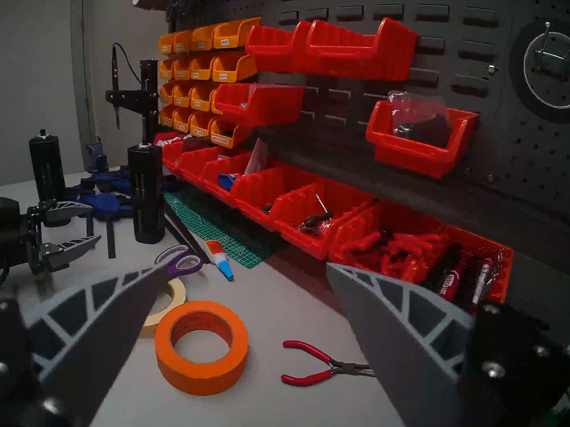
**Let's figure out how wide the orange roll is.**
Roughly 4.3in.

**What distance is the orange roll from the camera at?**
11.3in.

